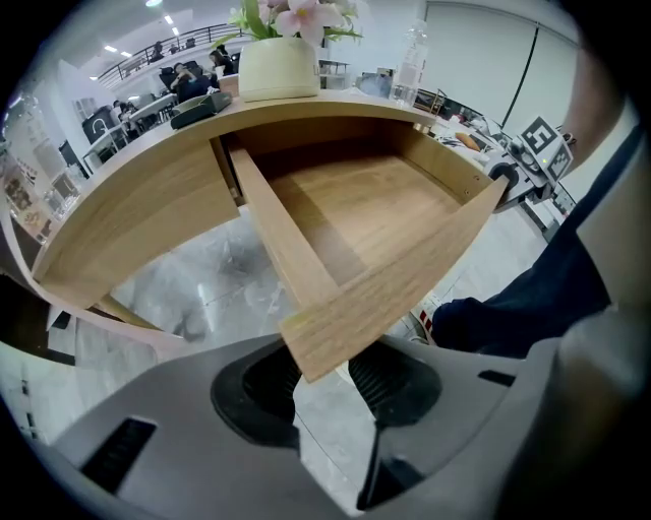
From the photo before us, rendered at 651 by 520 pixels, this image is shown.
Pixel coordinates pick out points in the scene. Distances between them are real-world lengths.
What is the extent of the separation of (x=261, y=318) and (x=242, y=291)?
0.126m

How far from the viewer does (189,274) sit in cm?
54.3

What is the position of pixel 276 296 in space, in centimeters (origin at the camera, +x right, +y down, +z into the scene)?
(-15.9, 13.0, 50.2)

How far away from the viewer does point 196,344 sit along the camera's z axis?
1.248 feet

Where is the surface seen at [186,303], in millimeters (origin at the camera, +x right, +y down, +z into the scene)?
(-529, 176, 468)

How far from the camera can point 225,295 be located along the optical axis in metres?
0.498

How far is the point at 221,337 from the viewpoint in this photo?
40.8 centimetres

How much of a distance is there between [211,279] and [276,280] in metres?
0.279

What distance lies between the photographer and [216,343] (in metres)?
0.394

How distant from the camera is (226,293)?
501 mm

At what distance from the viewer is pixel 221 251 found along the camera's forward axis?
60.9 cm

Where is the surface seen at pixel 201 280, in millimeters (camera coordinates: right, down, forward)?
(-493, 93, 528)

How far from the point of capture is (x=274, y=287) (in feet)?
1.699

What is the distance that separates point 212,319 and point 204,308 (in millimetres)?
59

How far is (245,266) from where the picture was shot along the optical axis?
0.566m
